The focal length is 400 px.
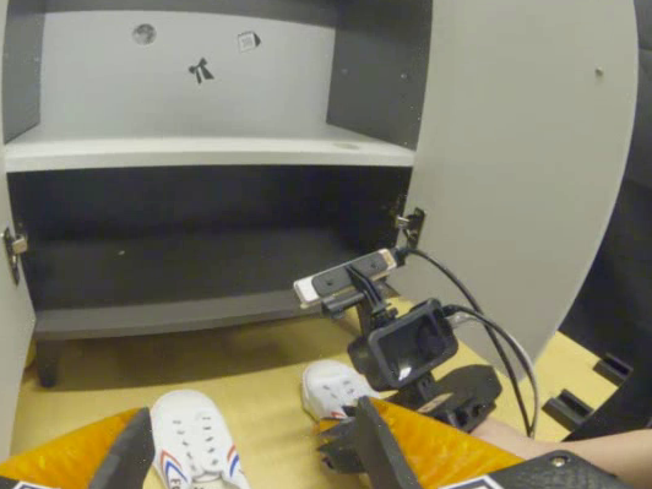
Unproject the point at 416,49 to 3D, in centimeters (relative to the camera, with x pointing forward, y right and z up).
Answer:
(42.7, 12.6, 26.9)

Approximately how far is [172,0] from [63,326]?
0.525m

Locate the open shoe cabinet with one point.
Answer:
(205,137)

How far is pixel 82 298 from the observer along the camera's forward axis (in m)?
0.402

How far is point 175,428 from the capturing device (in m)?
0.331

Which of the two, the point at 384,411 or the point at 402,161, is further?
the point at 402,161

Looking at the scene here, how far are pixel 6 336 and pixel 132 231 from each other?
0.332 m

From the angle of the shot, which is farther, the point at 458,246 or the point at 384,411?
the point at 458,246

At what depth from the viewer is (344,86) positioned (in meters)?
0.567

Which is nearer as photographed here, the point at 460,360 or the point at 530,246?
the point at 530,246

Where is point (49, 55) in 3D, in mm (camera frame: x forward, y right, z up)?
(388, -378, 305)

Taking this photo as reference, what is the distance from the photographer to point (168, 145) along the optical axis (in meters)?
0.333

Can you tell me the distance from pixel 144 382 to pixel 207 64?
0.513 m

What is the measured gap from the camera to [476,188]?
392mm

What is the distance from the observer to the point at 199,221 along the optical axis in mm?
604

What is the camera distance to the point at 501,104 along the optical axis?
34.4cm

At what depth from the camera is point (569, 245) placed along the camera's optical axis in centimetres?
30.2

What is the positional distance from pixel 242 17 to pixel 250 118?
185mm
